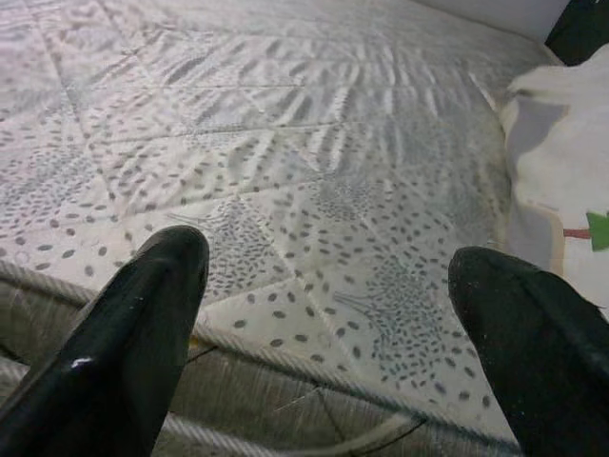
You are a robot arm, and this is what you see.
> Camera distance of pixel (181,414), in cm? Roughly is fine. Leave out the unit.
26
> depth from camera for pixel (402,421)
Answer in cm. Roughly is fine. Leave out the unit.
24
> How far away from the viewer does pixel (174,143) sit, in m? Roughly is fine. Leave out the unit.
0.38
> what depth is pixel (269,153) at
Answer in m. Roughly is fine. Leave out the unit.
0.41
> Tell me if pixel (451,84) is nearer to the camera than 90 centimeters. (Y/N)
Y
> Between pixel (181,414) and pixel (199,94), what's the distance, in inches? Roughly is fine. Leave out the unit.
14
